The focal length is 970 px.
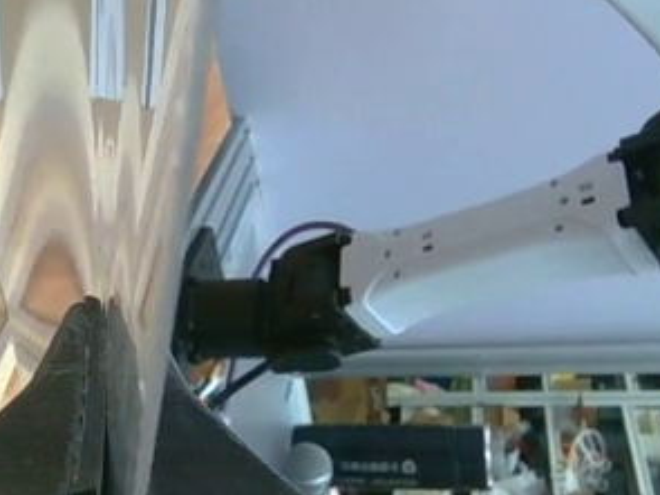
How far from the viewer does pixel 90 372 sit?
10.6 cm

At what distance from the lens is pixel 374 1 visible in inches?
37.23

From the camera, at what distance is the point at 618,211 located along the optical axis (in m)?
0.599

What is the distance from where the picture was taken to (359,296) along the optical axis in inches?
27.25

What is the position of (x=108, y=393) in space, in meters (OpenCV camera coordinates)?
(-0.024, 0.016, 0.102)

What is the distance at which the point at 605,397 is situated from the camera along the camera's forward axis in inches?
195.32

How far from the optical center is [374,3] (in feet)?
3.103

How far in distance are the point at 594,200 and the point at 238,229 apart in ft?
1.362

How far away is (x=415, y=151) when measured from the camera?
1026mm

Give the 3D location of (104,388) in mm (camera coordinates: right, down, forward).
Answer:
(-24, 15, 102)

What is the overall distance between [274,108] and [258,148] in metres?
0.050

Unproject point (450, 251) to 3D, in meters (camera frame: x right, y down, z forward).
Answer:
(0.075, 0.002, 0.667)

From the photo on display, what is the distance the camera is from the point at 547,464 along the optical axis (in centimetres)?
482.1

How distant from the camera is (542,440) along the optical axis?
4869 millimetres
